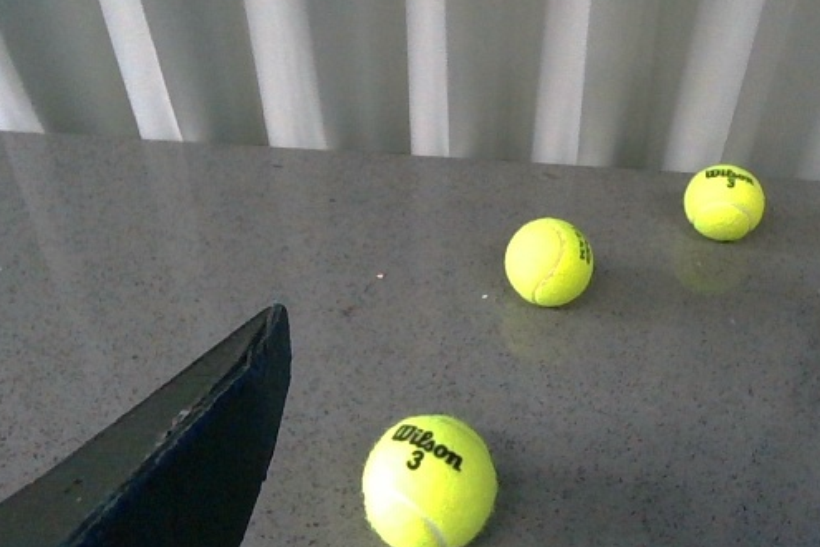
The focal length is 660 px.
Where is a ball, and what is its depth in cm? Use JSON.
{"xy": [431, 484], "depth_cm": 31.3}
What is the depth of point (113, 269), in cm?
52.7
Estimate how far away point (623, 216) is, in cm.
63.9
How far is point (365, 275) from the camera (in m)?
0.535
